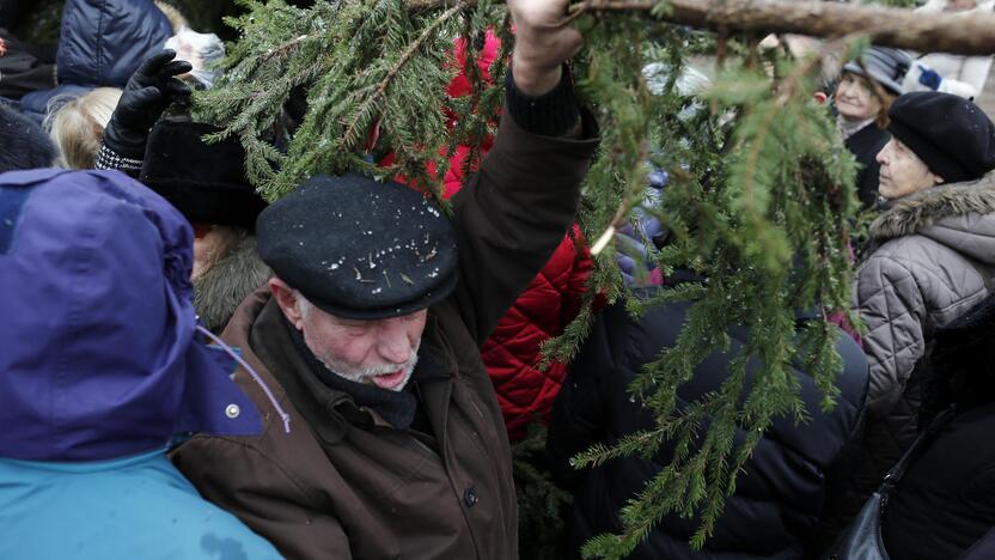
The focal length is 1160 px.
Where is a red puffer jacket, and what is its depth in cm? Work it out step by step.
Pixel: (532, 304)
Edge pixels: (489, 31), (547, 419)
Apparent span = √((547 − 489)² + (419 − 31)²) = 392 px
True span ≈ 74.8 cm
Distance from the camera = focal length × true span ÷ apparent span = 1160 × 74.8 ÷ 392 = 221.3 cm
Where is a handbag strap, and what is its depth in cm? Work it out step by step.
Pixel: (913, 454)
Edge pixels: (881, 513), (952, 405)
Apparent span = √((952 − 881)² + (513 − 405)²) = 129 px
True span ≈ 20.7 cm
Distance from the camera = focal length × true span ÷ apparent span = 1160 × 20.7 ÷ 129 = 186.1 cm
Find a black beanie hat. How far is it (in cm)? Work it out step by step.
Pixel: (201, 175)
Edge pixels: (150, 134), (255, 219)
Apparent span = √((255 − 150)² + (219 − 134)²) = 135 px
True span ≈ 21.2 cm
Distance from the camera = focal length × true span ÷ apparent span = 1160 × 21.2 ÷ 135 = 182.2 cm
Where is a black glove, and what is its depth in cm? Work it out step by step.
Pixel: (145, 103)
Edge pixels: (114, 151), (175, 52)
Apparent span = √((175 − 114)² + (151 − 52)²) = 116 px
True span ≈ 19.2 cm
Distance from the camera = focal length × true span ÷ apparent span = 1160 × 19.2 ÷ 116 = 192.0 cm
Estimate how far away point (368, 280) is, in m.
1.50
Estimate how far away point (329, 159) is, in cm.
154.7
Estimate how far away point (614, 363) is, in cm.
191.0
